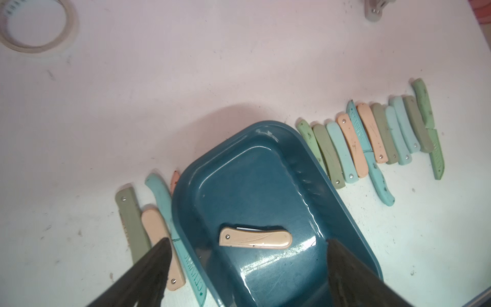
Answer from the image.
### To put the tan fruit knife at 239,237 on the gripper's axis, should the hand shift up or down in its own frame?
down

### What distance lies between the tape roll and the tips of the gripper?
33.5 cm

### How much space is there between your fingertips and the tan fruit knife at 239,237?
14.3 cm

